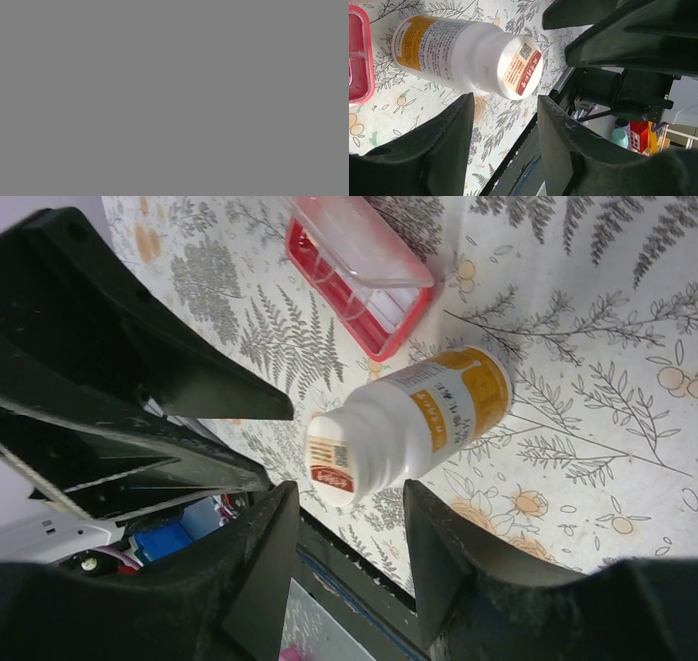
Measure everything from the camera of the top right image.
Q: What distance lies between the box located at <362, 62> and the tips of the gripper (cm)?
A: 10.5 centimeters
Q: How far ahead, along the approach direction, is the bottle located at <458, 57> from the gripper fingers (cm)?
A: 3.0 centimeters
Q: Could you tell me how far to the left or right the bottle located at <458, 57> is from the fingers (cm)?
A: left 2.8 centimeters
